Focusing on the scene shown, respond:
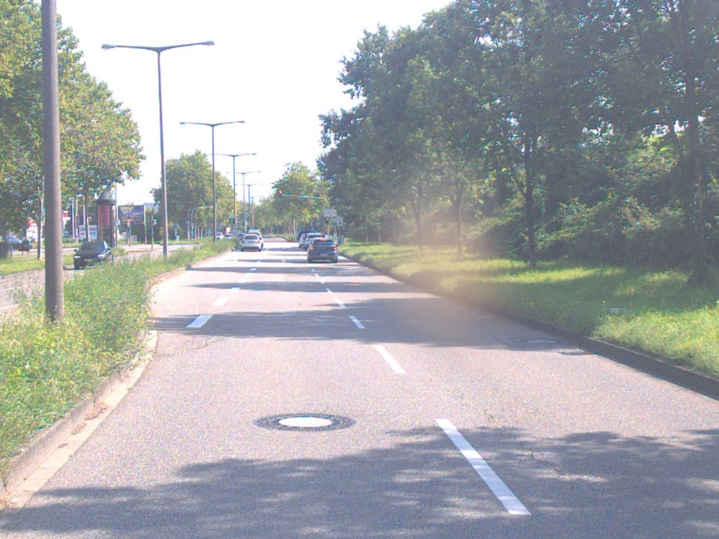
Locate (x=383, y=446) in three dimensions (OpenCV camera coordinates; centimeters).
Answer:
(18, 126, 750)

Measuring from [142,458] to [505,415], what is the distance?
3.41 meters

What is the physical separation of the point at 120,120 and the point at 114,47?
1507cm

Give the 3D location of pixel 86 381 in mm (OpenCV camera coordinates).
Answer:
(-2349, 917, 8579)

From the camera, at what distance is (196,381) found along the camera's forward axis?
10557 mm

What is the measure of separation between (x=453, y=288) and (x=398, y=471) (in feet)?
68.7

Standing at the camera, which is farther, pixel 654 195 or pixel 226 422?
pixel 654 195

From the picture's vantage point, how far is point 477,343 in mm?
14872

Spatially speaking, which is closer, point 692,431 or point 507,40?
point 692,431

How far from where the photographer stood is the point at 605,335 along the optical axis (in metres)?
14.5

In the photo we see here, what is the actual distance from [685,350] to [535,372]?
5.66ft

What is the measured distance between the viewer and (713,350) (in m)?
11.0

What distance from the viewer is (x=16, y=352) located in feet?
30.7

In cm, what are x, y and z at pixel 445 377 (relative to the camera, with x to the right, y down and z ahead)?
(95, 114, 1120)

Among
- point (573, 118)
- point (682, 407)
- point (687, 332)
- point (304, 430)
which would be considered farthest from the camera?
point (573, 118)

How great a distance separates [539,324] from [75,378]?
10.5m

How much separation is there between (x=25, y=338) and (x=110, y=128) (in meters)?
63.8

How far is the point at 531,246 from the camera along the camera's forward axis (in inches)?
1423

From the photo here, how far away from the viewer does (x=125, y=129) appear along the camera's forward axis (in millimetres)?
73154

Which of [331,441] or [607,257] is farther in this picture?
[607,257]

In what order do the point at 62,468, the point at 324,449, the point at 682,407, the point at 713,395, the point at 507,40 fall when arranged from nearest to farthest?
1. the point at 62,468
2. the point at 324,449
3. the point at 682,407
4. the point at 713,395
5. the point at 507,40

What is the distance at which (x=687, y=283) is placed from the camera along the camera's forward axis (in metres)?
21.3

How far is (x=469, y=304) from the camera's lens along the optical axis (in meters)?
24.0
